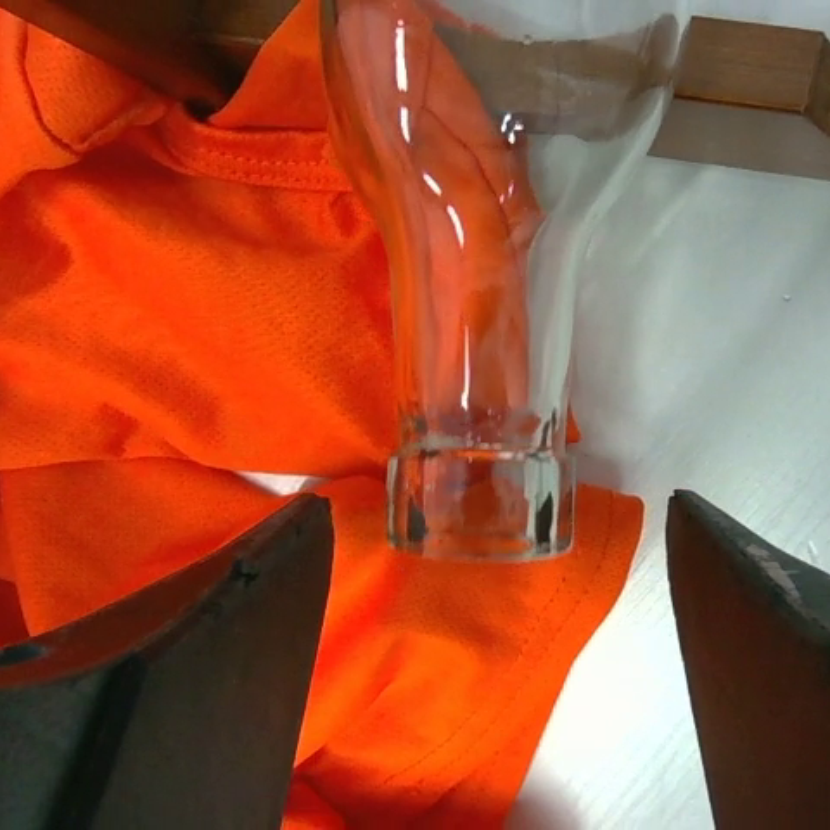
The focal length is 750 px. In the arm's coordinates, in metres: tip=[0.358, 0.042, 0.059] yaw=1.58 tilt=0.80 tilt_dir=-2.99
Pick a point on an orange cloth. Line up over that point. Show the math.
Orange cloth: pixel (75, 275)
Going straight down, the gripper lands at: (496, 510)
Error right in the picture ≈ -0.108 m
Error up in the picture ≈ 0.051 m
Picture right, in the arm's axes = (cos(yaw), sin(yaw)) = (cos(1.58), sin(1.58)) = (-0.009, 1.000)
Picture up, in the arm's axes = (-sin(yaw), cos(yaw)) = (-1.000, -0.009)
Move = error right × picture right + error up × picture up = -0.108 × (-0.009, 1.000) + 0.051 × (-1.000, -0.009) = (-0.050, -0.108) m
Goal = tip + move = (0.358, 0.042) + (-0.050, -0.108) = (0.308, -0.066) m
Distance to move = √((-0.050)² + (-0.108)²) = 0.119 m
Lined up before moving (within 0.02 m)? 0.119 ≥ 0.02, so no
